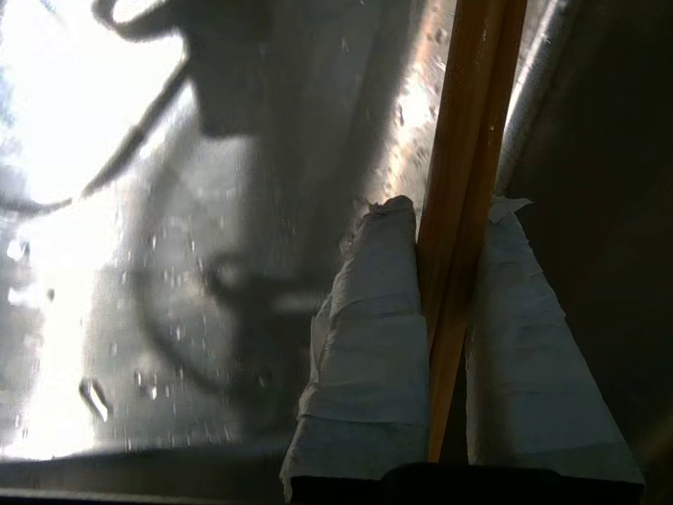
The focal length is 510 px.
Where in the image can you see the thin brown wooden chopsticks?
[471,160]

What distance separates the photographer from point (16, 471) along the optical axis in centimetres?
28.6

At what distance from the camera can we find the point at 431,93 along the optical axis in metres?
0.233

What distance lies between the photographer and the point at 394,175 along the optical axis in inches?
9.94

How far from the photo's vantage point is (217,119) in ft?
0.742

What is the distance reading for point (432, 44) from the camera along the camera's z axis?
0.726 feet
